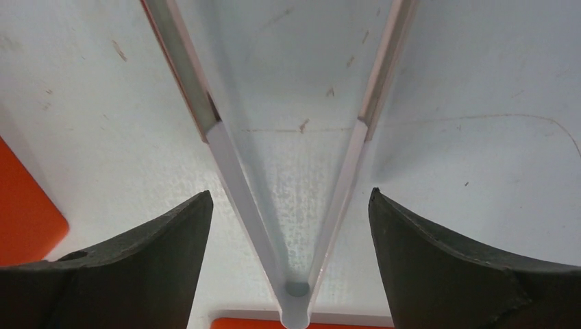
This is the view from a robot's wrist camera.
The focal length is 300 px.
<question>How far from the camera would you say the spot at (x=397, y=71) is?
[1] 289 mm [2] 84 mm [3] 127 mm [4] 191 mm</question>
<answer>3</answer>
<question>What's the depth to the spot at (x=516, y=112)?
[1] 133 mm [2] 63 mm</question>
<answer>1</answer>
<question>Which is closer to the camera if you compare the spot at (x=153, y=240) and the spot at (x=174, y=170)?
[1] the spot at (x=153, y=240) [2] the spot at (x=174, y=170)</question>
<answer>1</answer>
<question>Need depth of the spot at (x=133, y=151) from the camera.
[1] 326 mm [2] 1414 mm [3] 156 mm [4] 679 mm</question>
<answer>3</answer>
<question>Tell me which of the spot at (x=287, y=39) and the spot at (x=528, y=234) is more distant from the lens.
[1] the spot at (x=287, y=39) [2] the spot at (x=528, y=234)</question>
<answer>2</answer>
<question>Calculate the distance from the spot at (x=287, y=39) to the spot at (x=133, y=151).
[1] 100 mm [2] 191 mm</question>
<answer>1</answer>
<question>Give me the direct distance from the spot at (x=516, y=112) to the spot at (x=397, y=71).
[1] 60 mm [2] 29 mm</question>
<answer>1</answer>
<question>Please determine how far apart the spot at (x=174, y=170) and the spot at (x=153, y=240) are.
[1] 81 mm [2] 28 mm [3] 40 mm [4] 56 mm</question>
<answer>1</answer>
